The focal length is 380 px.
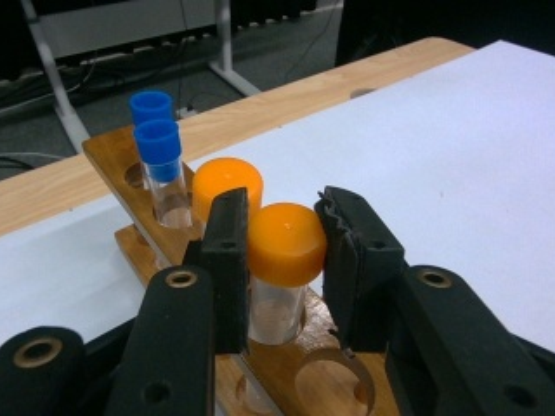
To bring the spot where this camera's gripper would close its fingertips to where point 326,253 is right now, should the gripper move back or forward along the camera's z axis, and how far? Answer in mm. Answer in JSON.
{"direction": "back", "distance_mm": 25}

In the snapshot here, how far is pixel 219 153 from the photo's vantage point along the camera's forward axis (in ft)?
1.086

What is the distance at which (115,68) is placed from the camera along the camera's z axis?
1.824 meters

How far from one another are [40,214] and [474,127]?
0.404 meters

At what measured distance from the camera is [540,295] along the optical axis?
24.2 centimetres

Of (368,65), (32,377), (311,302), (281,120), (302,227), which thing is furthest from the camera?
(368,65)

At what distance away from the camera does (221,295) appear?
0.244 feet

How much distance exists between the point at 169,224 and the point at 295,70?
187.5 cm

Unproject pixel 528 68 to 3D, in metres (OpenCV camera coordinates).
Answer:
(0.308, -0.173, 0.486)

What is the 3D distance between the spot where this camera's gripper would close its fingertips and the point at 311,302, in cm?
2.5

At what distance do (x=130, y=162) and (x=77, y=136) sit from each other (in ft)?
4.495

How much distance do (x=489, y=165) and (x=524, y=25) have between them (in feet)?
2.733

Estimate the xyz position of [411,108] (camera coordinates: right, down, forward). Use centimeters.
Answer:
(14.0, -10.4, 40.5)

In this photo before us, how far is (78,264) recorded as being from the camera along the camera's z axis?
0.237 m

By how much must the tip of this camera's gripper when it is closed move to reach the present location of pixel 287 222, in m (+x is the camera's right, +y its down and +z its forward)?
(0.001, -0.004, -0.026)

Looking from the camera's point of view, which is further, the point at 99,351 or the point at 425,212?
the point at 425,212

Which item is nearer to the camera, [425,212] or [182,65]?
[425,212]

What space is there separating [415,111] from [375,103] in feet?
0.135

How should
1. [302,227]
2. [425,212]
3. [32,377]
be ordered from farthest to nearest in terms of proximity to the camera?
[425,212], [302,227], [32,377]

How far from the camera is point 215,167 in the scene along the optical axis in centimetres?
10.1

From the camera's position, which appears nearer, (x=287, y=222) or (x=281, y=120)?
(x=287, y=222)

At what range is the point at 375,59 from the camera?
1.773ft

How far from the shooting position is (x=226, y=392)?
0.564ft

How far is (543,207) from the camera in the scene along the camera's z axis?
0.991 ft

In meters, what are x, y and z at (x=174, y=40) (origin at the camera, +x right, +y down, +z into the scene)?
(-0.571, -0.924, 2.035)

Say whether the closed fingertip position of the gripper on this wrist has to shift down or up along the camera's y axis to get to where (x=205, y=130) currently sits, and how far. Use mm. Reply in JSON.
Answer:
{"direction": "up", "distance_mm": 88}

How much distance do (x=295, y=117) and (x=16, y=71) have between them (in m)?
1.861
